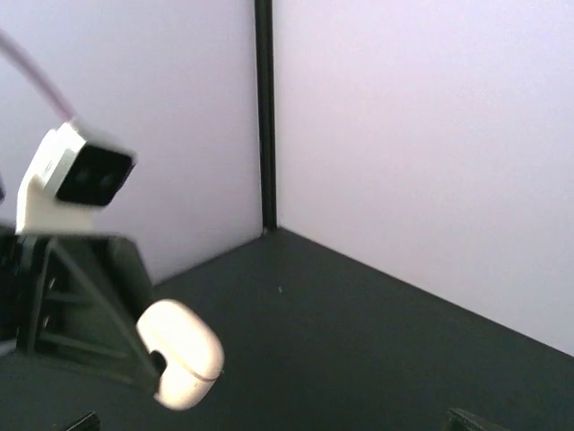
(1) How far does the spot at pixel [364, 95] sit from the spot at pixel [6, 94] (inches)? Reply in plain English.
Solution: Measured point to point, the spot at pixel [6, 94] and the spot at pixel [364, 95] are 24.0 inches apart.
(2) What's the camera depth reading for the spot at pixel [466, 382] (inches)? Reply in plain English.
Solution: The camera sees the spot at pixel [466, 382] at a depth of 22.5 inches.
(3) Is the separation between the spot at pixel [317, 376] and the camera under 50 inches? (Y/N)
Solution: Y
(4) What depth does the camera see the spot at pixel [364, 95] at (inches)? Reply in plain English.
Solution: The spot at pixel [364, 95] appears at a camera distance of 29.5 inches.
